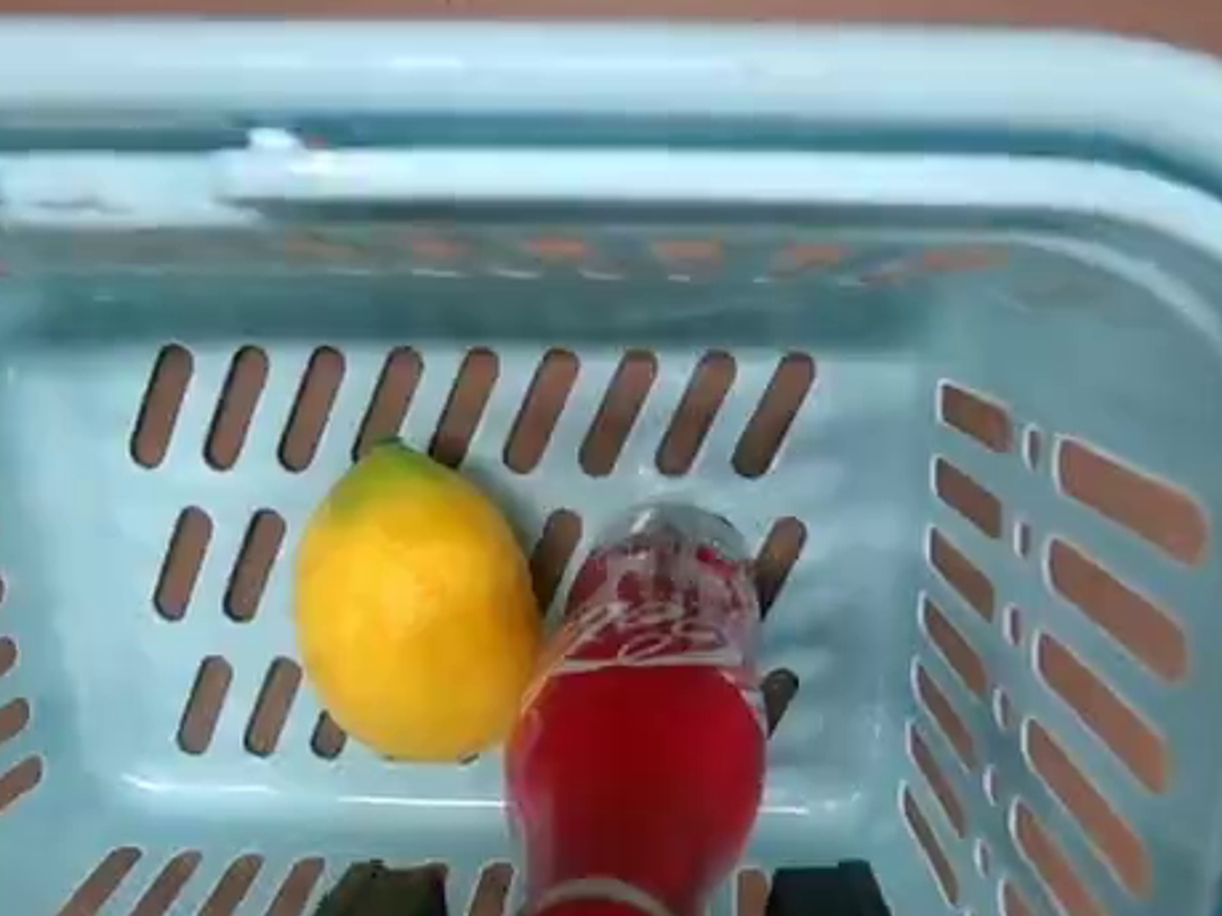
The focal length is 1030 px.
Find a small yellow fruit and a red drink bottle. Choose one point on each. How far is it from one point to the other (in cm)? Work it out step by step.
Small yellow fruit: pixel (416, 605), depth ≈ 25.2 cm
Red drink bottle: pixel (624, 802), depth ≈ 16.8 cm
Difference across the image ≈ 6.3 cm
Depth difference = 25.2 - 16.8 = 8.4 cm
Total distance = √(difference across the image² + depth difference²) = √(6.3² + 8.4²) = 10.5 cm
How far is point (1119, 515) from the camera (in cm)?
17.2
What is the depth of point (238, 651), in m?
0.317
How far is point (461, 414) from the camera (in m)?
0.291
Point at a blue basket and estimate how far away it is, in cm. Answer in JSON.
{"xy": [613, 73], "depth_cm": 10.1}
